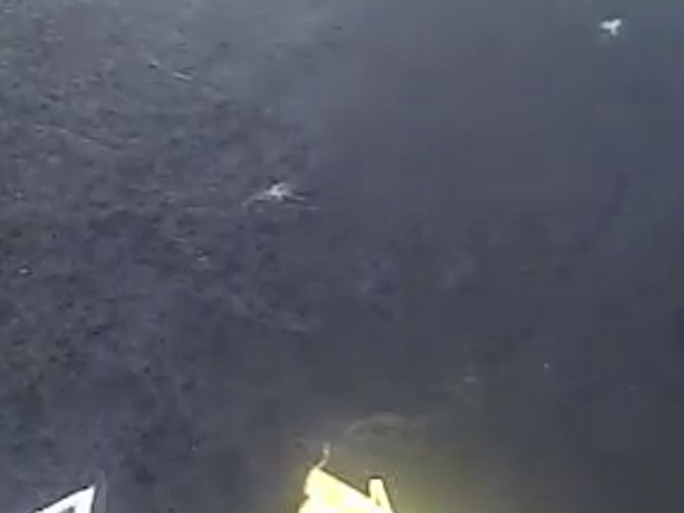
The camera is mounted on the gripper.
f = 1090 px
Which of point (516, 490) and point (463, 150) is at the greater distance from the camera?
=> Point (463, 150)
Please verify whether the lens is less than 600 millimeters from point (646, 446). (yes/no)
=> Yes
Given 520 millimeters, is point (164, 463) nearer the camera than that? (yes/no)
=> Yes
